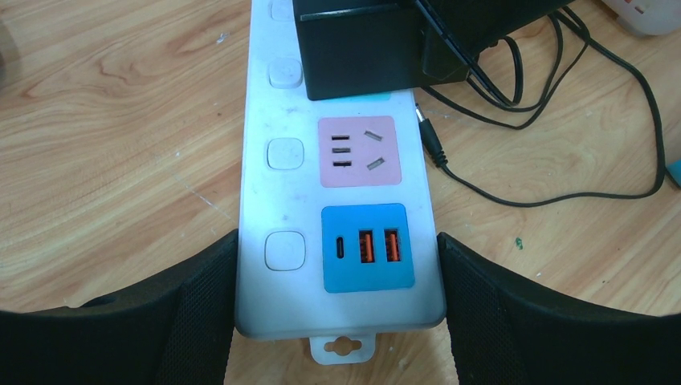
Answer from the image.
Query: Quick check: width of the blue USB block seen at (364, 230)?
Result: 34 millimetres.
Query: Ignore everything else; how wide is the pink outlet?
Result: 33 millimetres.
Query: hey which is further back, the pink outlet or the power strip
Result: The pink outlet.
